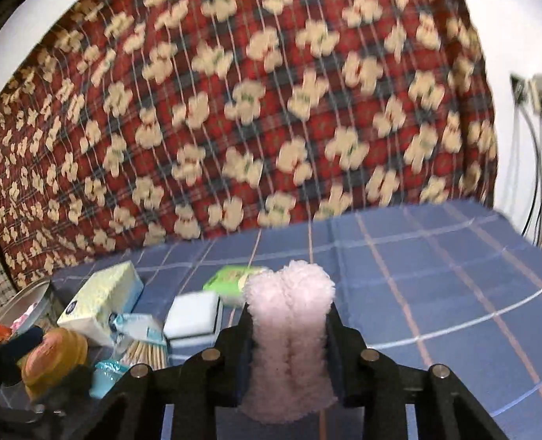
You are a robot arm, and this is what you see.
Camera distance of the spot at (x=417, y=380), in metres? Approximately 0.056 m.
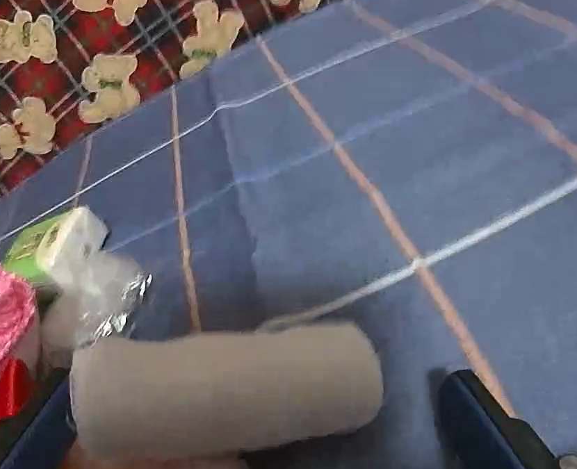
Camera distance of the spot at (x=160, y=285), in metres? Approximately 0.193 m.
